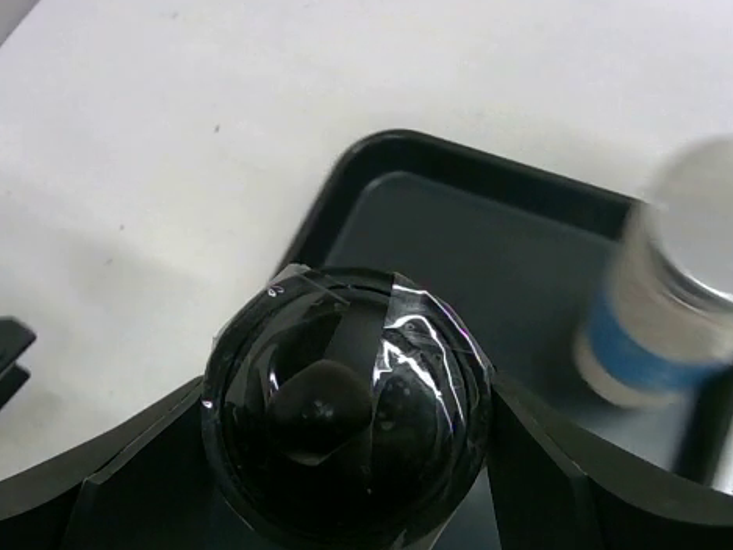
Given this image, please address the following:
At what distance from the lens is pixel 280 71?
1.399ft

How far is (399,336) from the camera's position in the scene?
0.129 m

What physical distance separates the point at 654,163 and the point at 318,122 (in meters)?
0.205

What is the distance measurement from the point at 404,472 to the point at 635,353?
0.145 meters

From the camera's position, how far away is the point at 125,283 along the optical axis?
0.379 m

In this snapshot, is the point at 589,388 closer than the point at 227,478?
No

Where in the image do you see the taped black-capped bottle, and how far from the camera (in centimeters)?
[338,452], 12.1 centimeters

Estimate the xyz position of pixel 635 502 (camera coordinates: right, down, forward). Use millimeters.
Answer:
(31, 26, 69)

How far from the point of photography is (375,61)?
0.415 meters

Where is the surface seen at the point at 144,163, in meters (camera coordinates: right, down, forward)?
(-0.148, -0.074, 0.414)

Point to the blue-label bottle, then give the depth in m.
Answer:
(682, 303), 0.183 m

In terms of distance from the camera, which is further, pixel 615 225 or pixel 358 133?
pixel 358 133

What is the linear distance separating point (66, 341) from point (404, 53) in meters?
0.281

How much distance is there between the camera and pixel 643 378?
24.1 centimetres

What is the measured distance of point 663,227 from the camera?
7.28 inches

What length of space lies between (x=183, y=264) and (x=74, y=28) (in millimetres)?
237

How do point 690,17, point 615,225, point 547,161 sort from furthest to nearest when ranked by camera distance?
1. point 690,17
2. point 547,161
3. point 615,225

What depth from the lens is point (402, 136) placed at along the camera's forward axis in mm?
357

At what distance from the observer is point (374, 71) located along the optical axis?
1.354 feet
